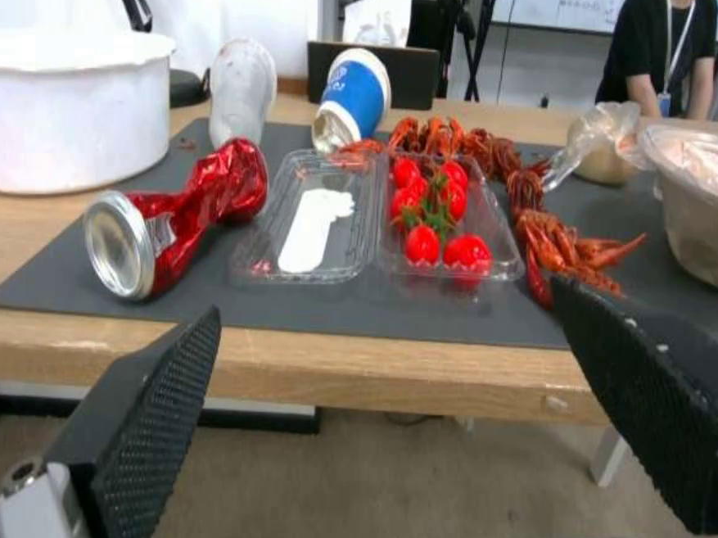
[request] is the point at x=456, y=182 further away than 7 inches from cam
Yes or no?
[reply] Yes
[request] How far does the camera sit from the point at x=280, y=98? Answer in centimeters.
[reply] Depth: 71.9 centimeters.
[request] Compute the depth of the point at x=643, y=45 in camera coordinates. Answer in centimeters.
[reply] Estimated at 167.3 centimeters.
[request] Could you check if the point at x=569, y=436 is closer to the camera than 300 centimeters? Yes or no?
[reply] Yes
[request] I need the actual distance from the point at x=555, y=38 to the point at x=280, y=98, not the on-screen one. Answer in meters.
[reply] Close to 2.502 meters.
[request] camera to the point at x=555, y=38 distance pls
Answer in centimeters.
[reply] 258.5 centimeters or so.
